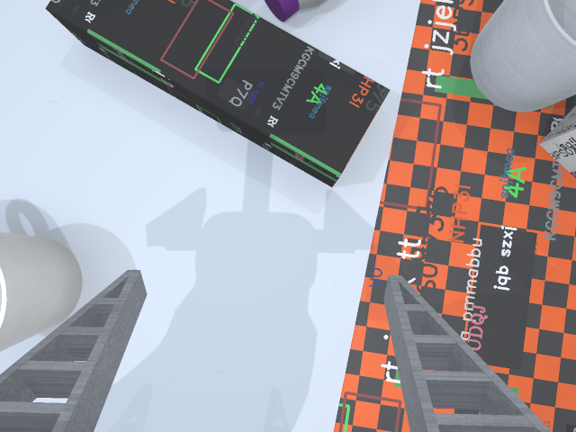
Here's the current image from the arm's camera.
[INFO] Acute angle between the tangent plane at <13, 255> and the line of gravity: 3 deg
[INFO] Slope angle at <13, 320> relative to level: 87 deg
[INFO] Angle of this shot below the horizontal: 86 deg
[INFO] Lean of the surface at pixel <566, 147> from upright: 0 deg
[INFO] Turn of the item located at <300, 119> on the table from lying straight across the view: 30 deg
